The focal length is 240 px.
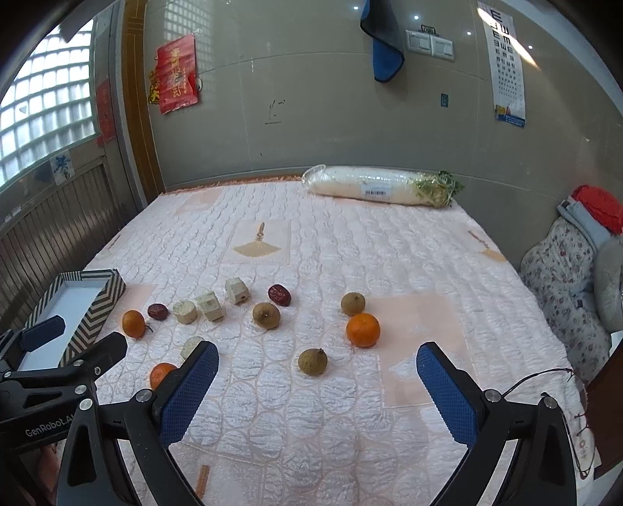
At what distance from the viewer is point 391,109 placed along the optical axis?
58.8 centimetres

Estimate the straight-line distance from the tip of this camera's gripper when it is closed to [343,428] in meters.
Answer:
0.091

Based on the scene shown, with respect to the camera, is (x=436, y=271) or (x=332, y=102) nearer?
(x=436, y=271)

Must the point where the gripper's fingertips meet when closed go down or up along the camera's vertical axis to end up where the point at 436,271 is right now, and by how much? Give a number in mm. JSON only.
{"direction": "up", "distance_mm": 43}

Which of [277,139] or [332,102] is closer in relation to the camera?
[332,102]

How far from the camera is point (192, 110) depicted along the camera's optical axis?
1.925ft

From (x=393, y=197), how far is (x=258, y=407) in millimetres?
426

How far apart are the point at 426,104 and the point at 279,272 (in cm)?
72.8

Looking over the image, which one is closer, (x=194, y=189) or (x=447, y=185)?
(x=447, y=185)

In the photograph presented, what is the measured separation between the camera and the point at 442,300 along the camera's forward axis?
255 millimetres

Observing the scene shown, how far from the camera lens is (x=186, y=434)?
15.0 cm

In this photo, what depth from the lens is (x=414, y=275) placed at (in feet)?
0.961

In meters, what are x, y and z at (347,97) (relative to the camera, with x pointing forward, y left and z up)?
(0.576, -0.103, 0.543)

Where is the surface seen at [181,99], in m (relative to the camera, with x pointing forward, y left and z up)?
(0.545, 0.440, 0.589)

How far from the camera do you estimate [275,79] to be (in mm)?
539

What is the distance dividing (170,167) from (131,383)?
2.697 feet

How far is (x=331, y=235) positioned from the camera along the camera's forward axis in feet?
1.229

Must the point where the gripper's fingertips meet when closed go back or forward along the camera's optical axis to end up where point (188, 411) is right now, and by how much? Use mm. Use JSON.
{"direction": "back", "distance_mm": 56}

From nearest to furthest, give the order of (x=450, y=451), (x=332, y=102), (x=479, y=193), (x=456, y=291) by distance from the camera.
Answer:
(x=450, y=451), (x=456, y=291), (x=332, y=102), (x=479, y=193)

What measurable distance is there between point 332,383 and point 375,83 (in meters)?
0.782

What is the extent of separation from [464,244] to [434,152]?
1.689 ft

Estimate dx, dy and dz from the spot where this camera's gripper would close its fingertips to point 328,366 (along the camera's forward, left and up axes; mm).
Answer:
(75, -13, -45)

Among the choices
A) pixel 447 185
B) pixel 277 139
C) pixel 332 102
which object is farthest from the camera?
pixel 277 139

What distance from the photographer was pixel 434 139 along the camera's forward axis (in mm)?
634

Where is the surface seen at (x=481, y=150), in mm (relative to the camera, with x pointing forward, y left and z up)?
(625, -615, 459)

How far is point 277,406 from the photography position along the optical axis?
0.577 feet

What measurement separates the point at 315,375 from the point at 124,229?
1.958 ft
